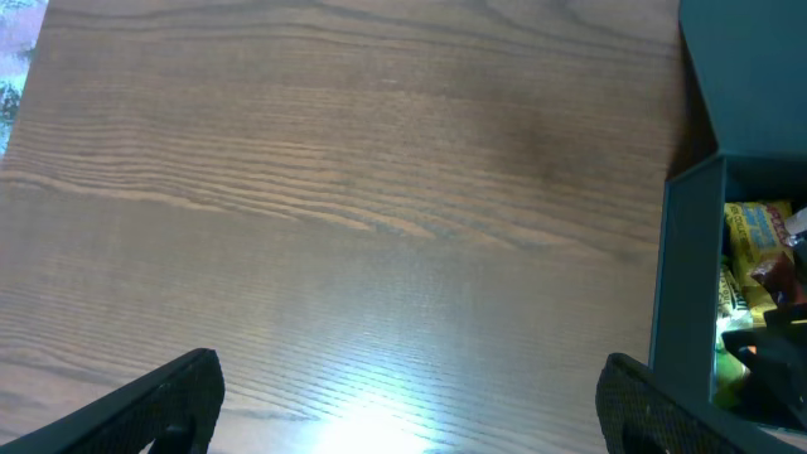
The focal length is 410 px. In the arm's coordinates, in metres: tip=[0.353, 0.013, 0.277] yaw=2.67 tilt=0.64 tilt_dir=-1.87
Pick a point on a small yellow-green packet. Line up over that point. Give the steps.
Small yellow-green packet: at (754, 218)
Going straight down, the gripper lands at: (443, 319)
Error right in the picture ≈ 0.253 m
Error up in the picture ≈ 0.085 m
Picture right, in the arm's axes = (cos(yaw), sin(yaw)) = (cos(2.67), sin(2.67)) = (-0.891, 0.454)
Picture up, in the arm's axes = (-sin(yaw), cos(yaw)) = (-0.454, -0.891)
Move = error right × picture right + error up × picture up = 0.253 × (-0.891, 0.454) + 0.085 × (-0.454, -0.891) = (-0.264, 0.039) m
Target = tip + move = (0.353, 0.013) + (-0.264, 0.039) = (0.089, 0.052) m
Length of the move = √((-0.264)² + 0.039²) = 0.267 m
Lined up already (within 0.02 m)? 0.267 ≥ 0.02, so no
